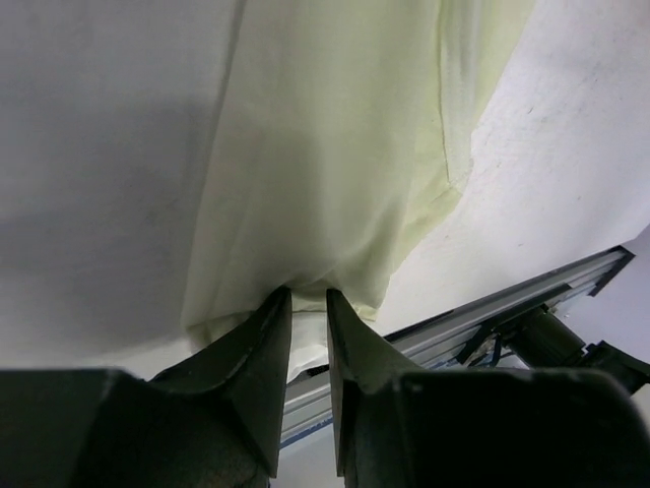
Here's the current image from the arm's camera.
Camera-to-spot at pixel (322, 280) range? Around 0.150 m.
The spot at pixel (139, 126) closer than the spot at pixel (311, 339)? Yes or no? yes
How far does the spot at pixel (523, 307) lie from the point of view of this shot? 0.423 m, roughly.
Roughly how much farther back than the spot at pixel (130, 212) is the spot at pixel (445, 276)? 0.146 m more distance.
